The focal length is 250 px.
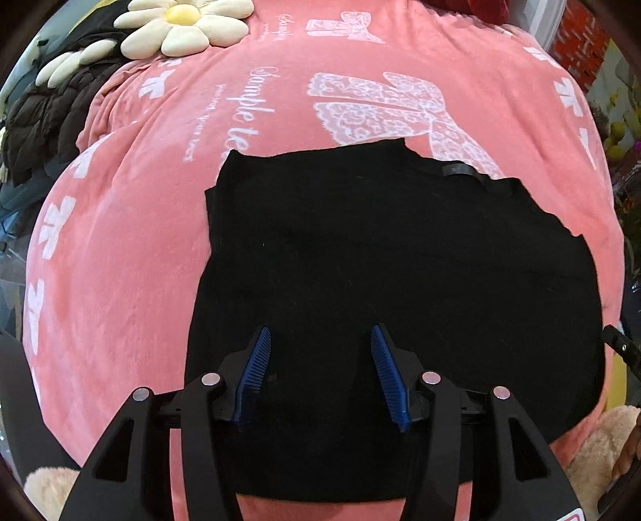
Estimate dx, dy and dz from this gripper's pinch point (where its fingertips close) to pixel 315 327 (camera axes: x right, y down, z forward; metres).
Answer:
(-0.004, -0.003, 0.001)

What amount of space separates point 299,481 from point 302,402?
48mm

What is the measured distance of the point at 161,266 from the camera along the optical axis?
16.5cm

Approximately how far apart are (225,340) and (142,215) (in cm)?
15.8

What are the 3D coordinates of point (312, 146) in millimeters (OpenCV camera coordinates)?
(-9, -110, 203)

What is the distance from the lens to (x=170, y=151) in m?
0.215

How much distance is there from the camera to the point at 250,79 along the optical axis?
10.91 inches

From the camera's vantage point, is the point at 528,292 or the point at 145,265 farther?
the point at 145,265

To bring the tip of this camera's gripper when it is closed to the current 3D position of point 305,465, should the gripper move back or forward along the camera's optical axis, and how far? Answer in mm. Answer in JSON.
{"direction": "back", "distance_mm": 31}

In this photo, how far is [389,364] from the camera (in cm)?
8.7

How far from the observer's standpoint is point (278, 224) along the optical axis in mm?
158

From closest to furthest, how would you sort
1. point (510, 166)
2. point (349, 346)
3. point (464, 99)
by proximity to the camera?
1. point (349, 346)
2. point (510, 166)
3. point (464, 99)

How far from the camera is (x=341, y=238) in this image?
0.155 m

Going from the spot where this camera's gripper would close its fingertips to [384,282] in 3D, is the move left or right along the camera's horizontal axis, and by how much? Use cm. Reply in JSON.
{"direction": "right", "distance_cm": 3.7}

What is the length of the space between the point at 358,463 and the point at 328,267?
0.376ft

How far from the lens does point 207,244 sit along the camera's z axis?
16.9 centimetres

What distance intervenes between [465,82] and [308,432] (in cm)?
66.3

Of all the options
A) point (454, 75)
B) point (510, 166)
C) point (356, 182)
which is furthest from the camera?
point (454, 75)

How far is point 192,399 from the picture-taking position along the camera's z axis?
0.062 metres

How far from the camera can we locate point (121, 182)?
214 millimetres

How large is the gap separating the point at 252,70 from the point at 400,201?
34.6 cm

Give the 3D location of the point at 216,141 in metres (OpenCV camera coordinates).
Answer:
(-0.107, -0.130, 0.211)

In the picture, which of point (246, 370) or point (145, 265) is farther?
point (145, 265)

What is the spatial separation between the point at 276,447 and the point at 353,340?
7.4 cm

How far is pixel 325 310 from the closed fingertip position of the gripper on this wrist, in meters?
0.013

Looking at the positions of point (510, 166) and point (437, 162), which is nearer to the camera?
point (437, 162)

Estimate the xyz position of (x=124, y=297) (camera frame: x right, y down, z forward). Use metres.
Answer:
(-0.166, 0.024, 0.158)
